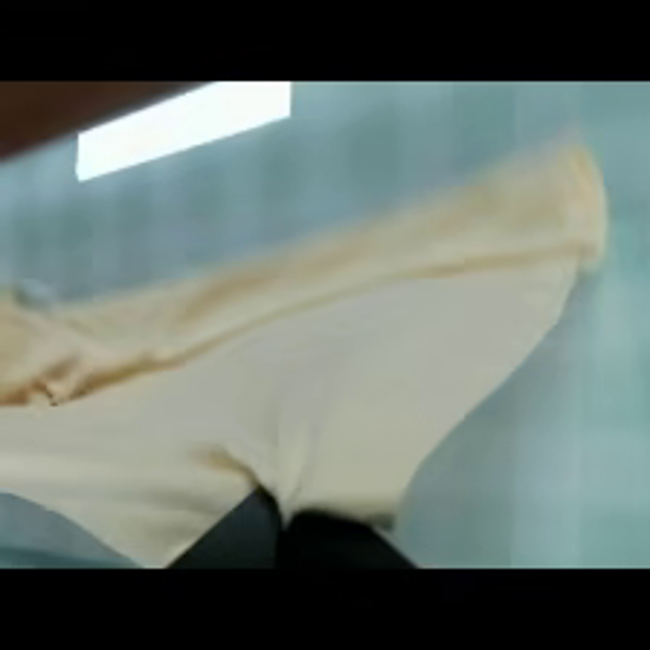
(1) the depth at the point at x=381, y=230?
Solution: In camera coordinates, the point at x=381, y=230 has a depth of 484 mm.
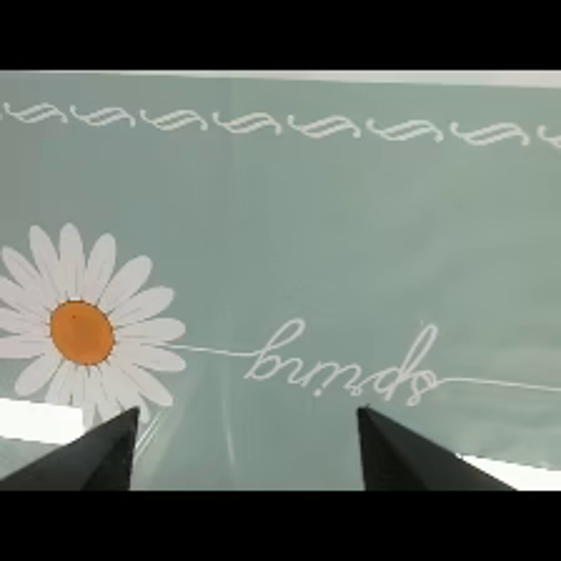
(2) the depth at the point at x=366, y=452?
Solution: In camera coordinates, the point at x=366, y=452 has a depth of 185 mm.
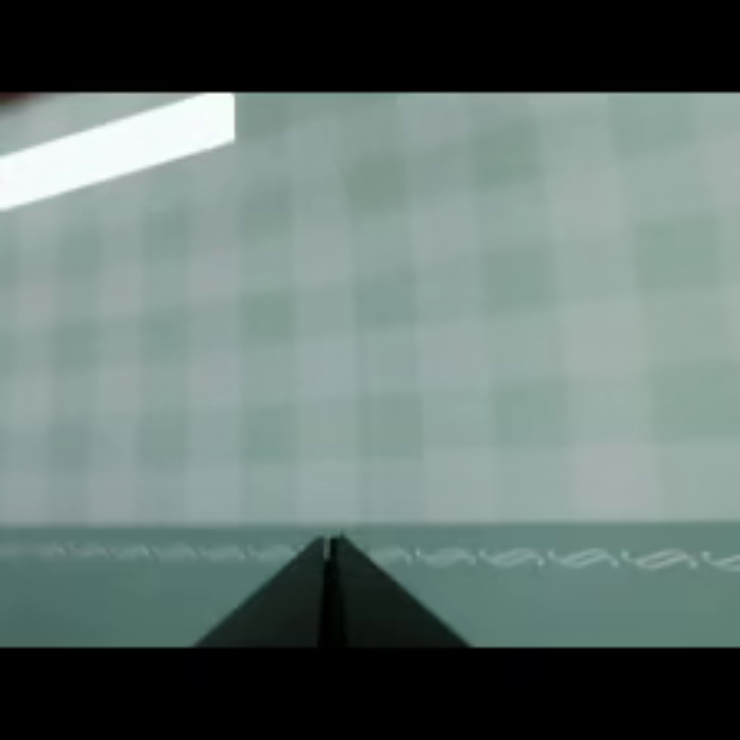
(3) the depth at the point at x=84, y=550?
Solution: In camera coordinates, the point at x=84, y=550 has a depth of 513 mm.
